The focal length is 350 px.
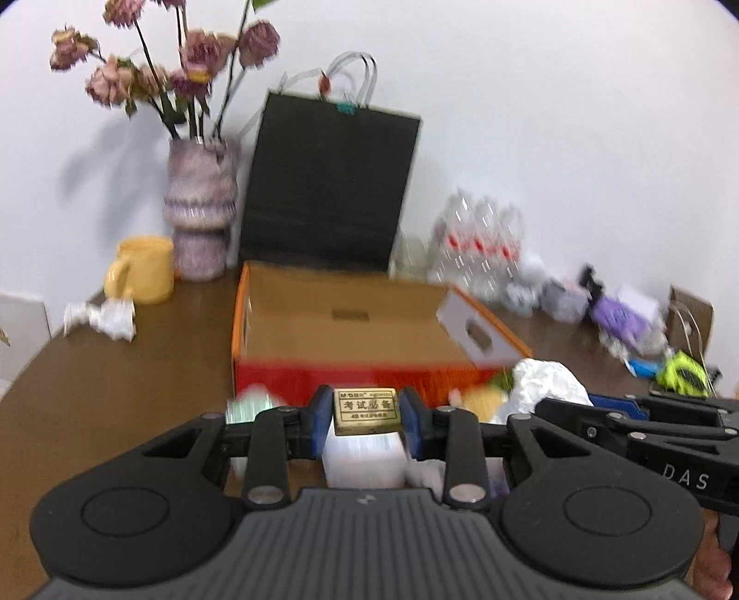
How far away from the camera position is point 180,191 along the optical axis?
0.459 meters

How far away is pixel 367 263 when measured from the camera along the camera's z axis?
1.881 feet

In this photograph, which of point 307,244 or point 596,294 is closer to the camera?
point 307,244

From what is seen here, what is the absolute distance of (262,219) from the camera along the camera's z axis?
51.6 cm

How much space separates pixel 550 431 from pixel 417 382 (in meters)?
0.244

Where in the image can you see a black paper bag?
[323, 184]

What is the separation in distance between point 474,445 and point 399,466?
7.81 inches

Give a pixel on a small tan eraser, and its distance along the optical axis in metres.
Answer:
(365, 410), 0.130 metres

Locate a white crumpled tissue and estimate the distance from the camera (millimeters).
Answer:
(104, 318), 351 millimeters

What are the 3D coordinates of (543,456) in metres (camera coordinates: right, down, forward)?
(0.041, 0.035, 0.068)

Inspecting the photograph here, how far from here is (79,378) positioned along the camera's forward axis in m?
0.269

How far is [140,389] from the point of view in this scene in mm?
290

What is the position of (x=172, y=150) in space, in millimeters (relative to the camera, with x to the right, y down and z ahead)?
(-308, -250, 439)

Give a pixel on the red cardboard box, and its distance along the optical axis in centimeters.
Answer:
(350, 323), 51.4 centimeters

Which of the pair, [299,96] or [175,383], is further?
[299,96]

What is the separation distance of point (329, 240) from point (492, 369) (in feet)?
1.083

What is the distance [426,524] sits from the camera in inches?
2.01

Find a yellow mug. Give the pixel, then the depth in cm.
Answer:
[140, 270], 41.3 cm

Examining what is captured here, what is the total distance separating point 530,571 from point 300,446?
0.073 meters

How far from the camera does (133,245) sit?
1.476 ft

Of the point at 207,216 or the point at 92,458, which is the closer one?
the point at 92,458

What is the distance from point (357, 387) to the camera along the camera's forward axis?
12.01 inches
